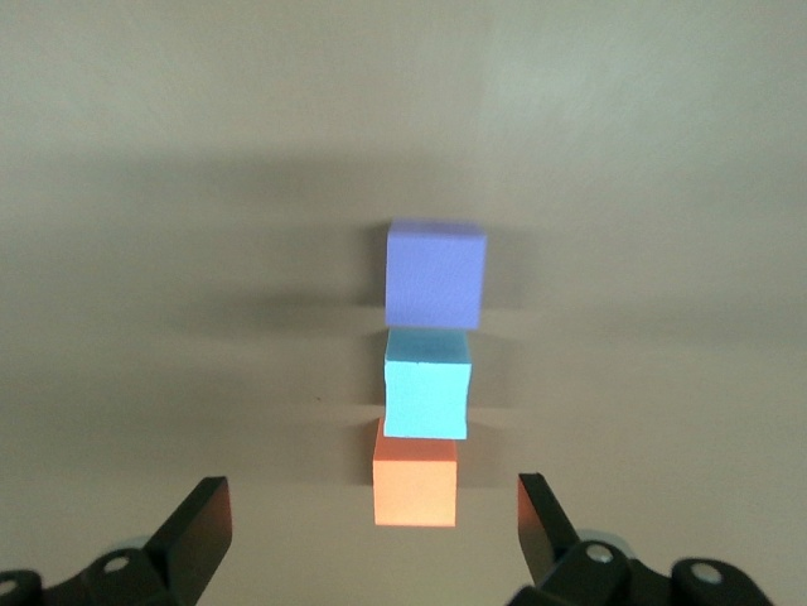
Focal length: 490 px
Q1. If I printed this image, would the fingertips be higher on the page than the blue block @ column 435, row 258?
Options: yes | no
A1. no

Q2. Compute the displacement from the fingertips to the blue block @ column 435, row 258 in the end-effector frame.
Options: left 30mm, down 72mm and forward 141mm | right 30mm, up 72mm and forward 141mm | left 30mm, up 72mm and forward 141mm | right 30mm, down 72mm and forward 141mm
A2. right 30mm, up 72mm and forward 141mm

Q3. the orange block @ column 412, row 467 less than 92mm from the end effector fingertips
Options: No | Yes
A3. No

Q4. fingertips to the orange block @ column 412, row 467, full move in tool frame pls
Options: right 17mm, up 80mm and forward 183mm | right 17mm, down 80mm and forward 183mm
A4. right 17mm, down 80mm and forward 183mm

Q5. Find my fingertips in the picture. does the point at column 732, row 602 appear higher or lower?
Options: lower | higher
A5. lower

